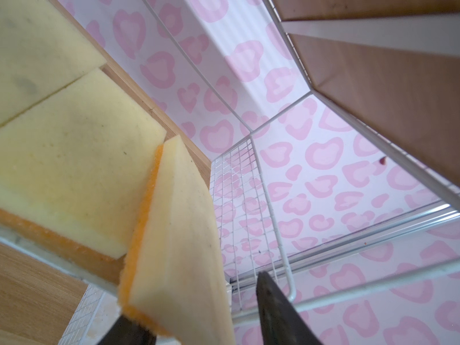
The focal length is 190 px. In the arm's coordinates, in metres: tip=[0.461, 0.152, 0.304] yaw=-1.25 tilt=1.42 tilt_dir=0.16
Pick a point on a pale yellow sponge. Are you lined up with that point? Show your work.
Pale yellow sponge: pixel (167, 281)
Going straight down, the gripper lands at: (177, 296)
Offset right in the image ≈ -0.033 m
Offset up in the image ≈ -0.013 m (measured parallel to the ground, though from here the point appears above the landing spot)
Image right, in the arm's axes = (cos(yaw), sin(yaw)) = (cos(-1.25), sin(-1.25)) = (0.315, -0.949)
Image up, in the arm's axes = (-sin(yaw), cos(yaw)) = (0.949, 0.315)
Move = offset right * image right + offset up * image up = -0.033 * (0.315, -0.949) + (-0.013) * (0.949, 0.315) = (-0.023, 0.027) m
New position = tip + move = (0.461, 0.152) + (-0.023, 0.027) = (0.438, 0.179) m
Distance to move = sqrt((-0.023)^2 + 0.027^2) = 0.035 m
Lined up (within 0.02 m)? 0.035 >= 0.02, so no
